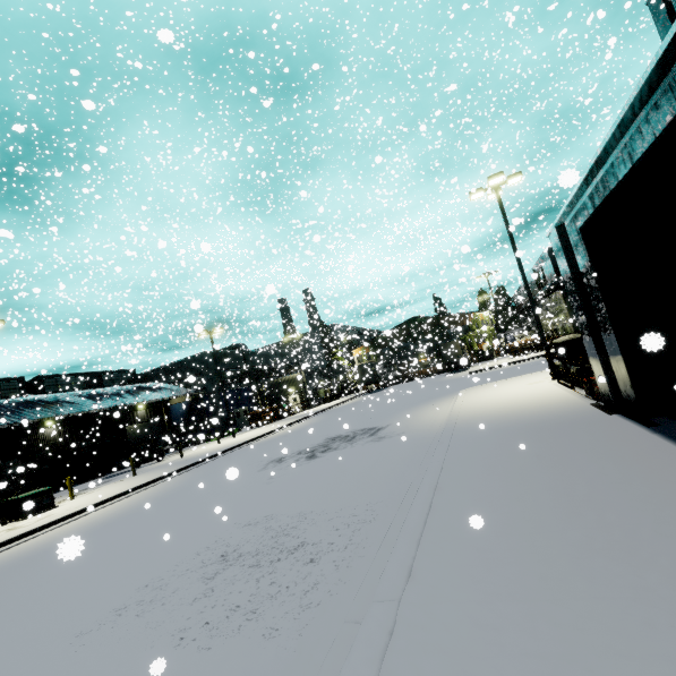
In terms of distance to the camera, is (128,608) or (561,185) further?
(128,608)

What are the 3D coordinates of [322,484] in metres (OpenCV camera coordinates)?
(-0.45, 4.20, 10.26)

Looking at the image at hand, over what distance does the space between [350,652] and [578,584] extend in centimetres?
221

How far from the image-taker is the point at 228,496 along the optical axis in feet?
38.7

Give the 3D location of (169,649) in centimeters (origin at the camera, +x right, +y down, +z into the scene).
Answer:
(-211, 390, 444)

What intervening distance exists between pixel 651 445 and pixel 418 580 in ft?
16.5

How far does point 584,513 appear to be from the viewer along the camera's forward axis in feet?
15.0

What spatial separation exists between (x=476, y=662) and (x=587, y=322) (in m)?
8.63

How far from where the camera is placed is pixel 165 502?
13.5 m

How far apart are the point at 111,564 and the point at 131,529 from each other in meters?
2.90

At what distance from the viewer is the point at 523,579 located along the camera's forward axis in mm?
3619

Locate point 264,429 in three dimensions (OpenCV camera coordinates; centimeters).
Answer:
(-661, 833, 3242)

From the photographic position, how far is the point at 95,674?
4.33 meters

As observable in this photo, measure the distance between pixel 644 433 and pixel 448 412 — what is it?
380 inches

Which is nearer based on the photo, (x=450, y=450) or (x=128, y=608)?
(x=128, y=608)

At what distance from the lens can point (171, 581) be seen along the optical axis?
21.1 feet

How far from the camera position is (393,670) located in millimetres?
2918

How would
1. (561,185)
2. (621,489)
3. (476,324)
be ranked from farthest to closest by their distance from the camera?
(476,324)
(621,489)
(561,185)

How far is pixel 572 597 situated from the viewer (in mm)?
3201

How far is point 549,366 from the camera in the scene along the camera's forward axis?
16408 millimetres

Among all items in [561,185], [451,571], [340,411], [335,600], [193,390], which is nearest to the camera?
[561,185]

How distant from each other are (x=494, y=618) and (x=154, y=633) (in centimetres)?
456
